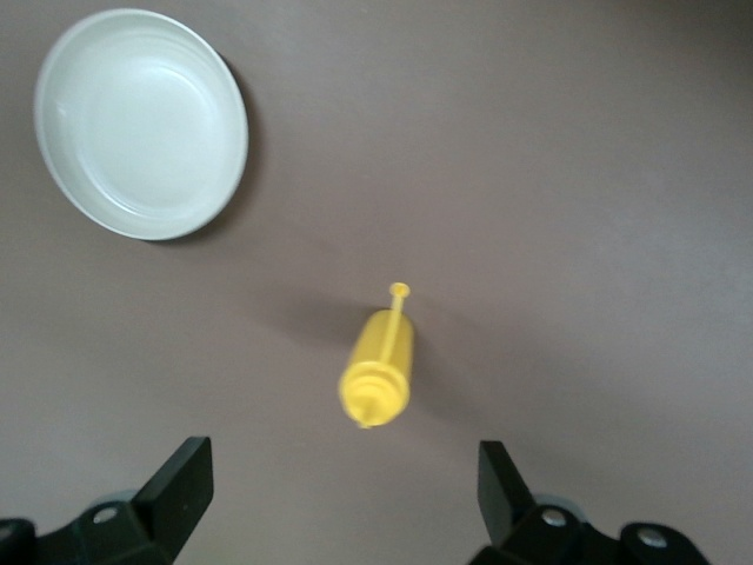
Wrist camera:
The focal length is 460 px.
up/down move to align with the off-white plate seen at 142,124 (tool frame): 18 centimetres up
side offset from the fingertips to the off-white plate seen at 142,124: 21 centimetres left
